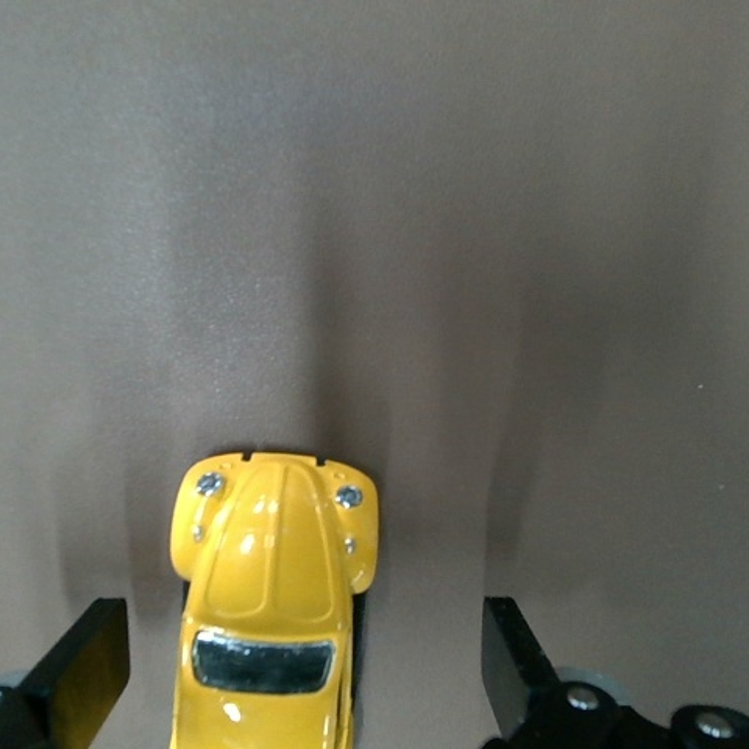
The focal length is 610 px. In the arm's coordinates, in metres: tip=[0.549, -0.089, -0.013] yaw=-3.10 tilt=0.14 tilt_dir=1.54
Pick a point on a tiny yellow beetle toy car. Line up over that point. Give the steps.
Tiny yellow beetle toy car: at (270, 601)
Going straight down, the gripper lands at: (307, 609)
Gap right in the picture ≈ -0.005 m
Gap up in the picture ≈ 0.023 m
Picture right, in the arm's axes = (cos(yaw), sin(yaw)) = (cos(-3.10), sin(-3.10)) = (-0.999, -0.042)
Picture up, in the arm's axes = (-sin(yaw), cos(yaw)) = (0.042, -0.999)
Move = gap right × picture right + gap up × picture up = -0.005 × (-0.999, -0.042) + 0.023 × (0.042, -0.999) = (0.006, -0.023) m
Goal = tip + move = (0.549, -0.089) + (0.006, -0.023) = (0.555, -0.112) m
Distance to move = √(0.006² + (-0.023)²) = 0.024 m
Lined up before the move (within 0.02 m)? 0.024 ≥ 0.02, so no
